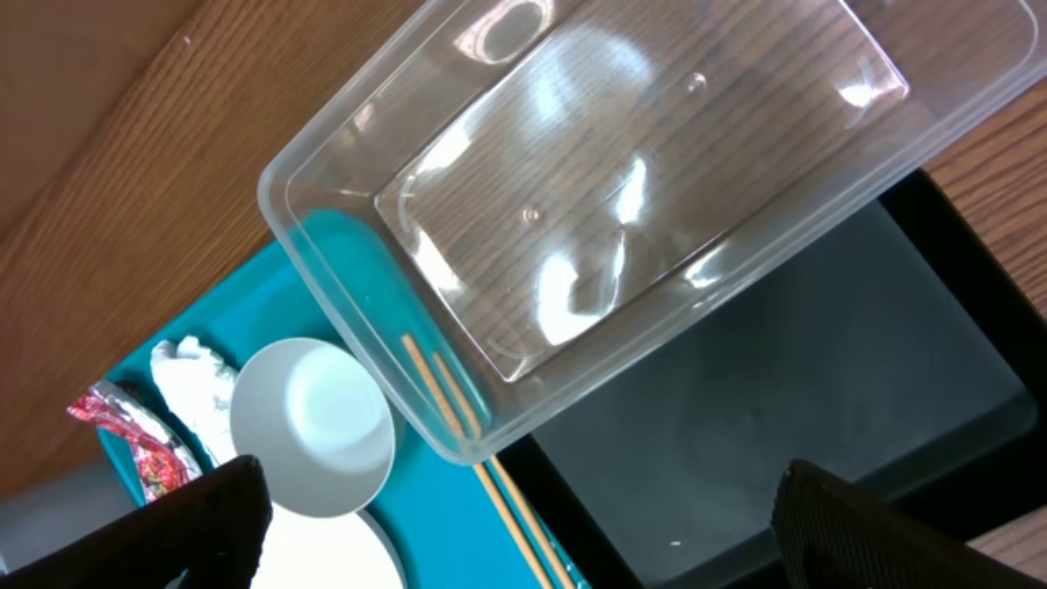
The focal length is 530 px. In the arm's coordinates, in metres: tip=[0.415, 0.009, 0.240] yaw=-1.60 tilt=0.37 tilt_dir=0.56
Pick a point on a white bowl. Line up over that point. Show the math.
White bowl: pixel (311, 416)
Going straight down, the gripper lands at: (603, 302)
Gap right in the image ≈ -0.208 m
Gap up in the image ≈ -0.091 m
Image right, in the arm's axes = (cos(yaw), sin(yaw)) = (cos(-1.60), sin(-1.60)) = (-0.029, -1.000)
Image up, in the arm's axes = (-sin(yaw), cos(yaw)) = (1.000, -0.029)
Move = gap right · image right + gap up · image up = -0.208 · (-0.029, -1.000) + (-0.091) · (1.000, -0.029) = (-0.085, 0.211) m
Target = tip + move = (0.415, 0.009) + (-0.085, 0.211) = (0.330, 0.220) m
Length of the move = √((-0.085)² + 0.211²) = 0.227 m
Lined up already (within 0.02 m)? 0.227 ≥ 0.02, so no
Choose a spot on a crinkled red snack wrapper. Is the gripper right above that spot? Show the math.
Crinkled red snack wrapper: pixel (103, 408)
Going straight down, the gripper lands at: (603, 302)
Gap right in the image ≈ -0.364 m
Gap up in the image ≈ -0.089 m
Image right, in the arm's axes = (cos(yaw), sin(yaw)) = (cos(-1.60), sin(-1.60)) = (-0.029, -1.000)
Image up, in the arm's axes = (-sin(yaw), cos(yaw)) = (1.000, -0.029)
Move = gap right · image right + gap up · image up = -0.364 · (-0.029, -1.000) + (-0.089) · (1.000, -0.029) = (-0.078, 0.367) m
Target = tip + move = (0.415, 0.009) + (-0.078, 0.367) = (0.337, 0.376) m
Length of the move = √((-0.078)² + 0.367²) = 0.375 m
Lined up (within 0.02 m)? 0.375 ≥ 0.02, so no
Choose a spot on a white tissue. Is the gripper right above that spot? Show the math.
White tissue: pixel (193, 378)
Going straight down, the gripper lands at: (603, 302)
Gap right in the image ≈ -0.292 m
Gap up in the image ≈ -0.065 m
Image right, in the arm's axes = (cos(yaw), sin(yaw)) = (cos(-1.60), sin(-1.60)) = (-0.029, -1.000)
Image up, in the arm's axes = (-sin(yaw), cos(yaw)) = (1.000, -0.029)
Move = gap right · image right + gap up · image up = -0.292 · (-0.029, -1.000) + (-0.065) · (1.000, -0.029) = (-0.057, 0.294) m
Target = tip + move = (0.415, 0.009) + (-0.057, 0.294) = (0.358, 0.303) m
Length of the move = √((-0.057)² + 0.294²) = 0.299 m
Lined up (within 0.02 m)? 0.299 ≥ 0.02, so no
